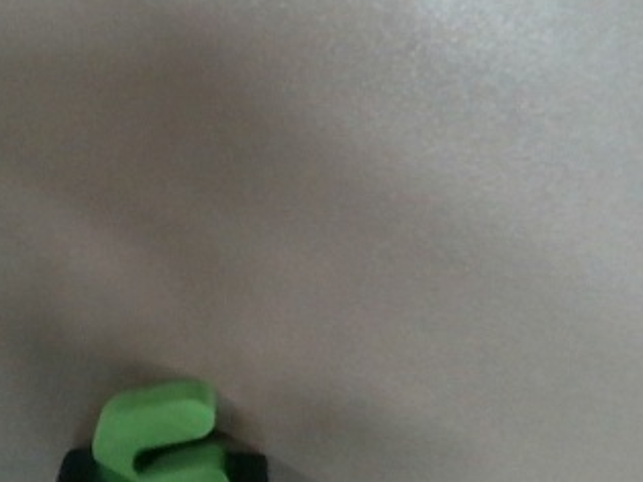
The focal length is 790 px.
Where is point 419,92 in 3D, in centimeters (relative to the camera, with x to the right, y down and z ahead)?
(1.7, -2.6, 13.9)

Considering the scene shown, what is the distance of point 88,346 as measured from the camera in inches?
5.73

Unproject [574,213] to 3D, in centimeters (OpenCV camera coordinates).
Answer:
(4.5, -0.5, 14.9)

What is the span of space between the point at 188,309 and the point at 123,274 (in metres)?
0.014

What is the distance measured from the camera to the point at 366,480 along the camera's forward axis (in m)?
0.161

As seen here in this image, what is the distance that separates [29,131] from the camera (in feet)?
0.435

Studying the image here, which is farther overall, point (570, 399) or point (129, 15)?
point (570, 399)

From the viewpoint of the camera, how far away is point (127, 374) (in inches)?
5.83

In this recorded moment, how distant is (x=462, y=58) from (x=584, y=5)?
22 millimetres

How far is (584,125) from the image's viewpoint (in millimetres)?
144

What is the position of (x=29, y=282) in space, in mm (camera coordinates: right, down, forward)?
(-54, 8, 141)

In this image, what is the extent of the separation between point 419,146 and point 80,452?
3.44 inches

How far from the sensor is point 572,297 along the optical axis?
154 millimetres

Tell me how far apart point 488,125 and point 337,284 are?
0.039 meters

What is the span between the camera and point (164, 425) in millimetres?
144

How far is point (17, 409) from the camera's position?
0.148 metres

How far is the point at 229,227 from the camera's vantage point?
0.142 m

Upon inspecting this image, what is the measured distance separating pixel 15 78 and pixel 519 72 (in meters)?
0.087

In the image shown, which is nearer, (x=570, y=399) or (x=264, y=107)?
(x=264, y=107)

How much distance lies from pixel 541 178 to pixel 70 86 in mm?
85
